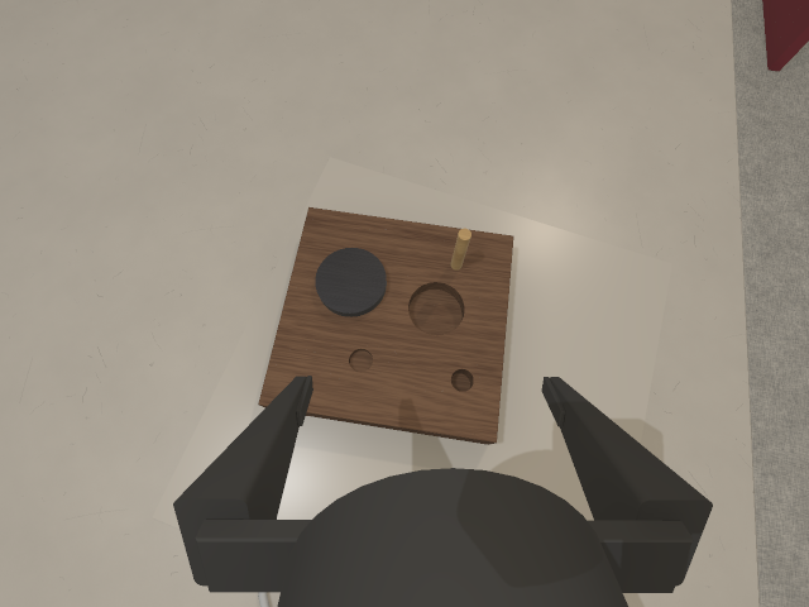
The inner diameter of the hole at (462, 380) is 1.5 centimeters.
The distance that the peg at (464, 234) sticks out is 4.7 centimeters.
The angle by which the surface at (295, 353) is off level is 0°.
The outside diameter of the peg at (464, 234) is 0.8 centimeters.
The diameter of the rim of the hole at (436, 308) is 4.0 centimeters.
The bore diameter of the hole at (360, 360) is 1.6 centimeters.
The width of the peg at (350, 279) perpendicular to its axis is 5.0 centimeters.
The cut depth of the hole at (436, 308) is 1.4 centimeters.
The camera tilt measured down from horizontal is 71°.
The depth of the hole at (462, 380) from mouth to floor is 1.6 centimeters.
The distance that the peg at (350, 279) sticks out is 0.8 centimeters.
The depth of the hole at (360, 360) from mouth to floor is 0.6 centimeters.
